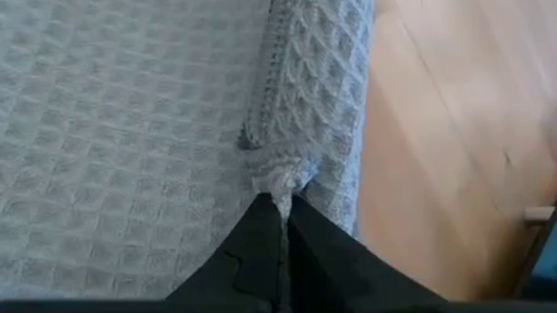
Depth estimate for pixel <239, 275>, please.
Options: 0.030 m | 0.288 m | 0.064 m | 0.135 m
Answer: 0.064 m
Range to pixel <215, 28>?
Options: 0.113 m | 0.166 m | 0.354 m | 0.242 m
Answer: 0.166 m
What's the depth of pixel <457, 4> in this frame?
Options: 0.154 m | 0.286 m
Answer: 0.286 m
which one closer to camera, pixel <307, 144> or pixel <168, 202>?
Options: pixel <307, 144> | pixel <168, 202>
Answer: pixel <307, 144>
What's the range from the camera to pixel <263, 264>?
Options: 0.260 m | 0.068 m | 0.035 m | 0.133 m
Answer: 0.068 m
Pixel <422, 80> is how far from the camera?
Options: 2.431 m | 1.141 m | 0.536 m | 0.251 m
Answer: 0.251 m
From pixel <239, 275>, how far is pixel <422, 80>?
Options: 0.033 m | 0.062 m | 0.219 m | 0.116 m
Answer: 0.219 m
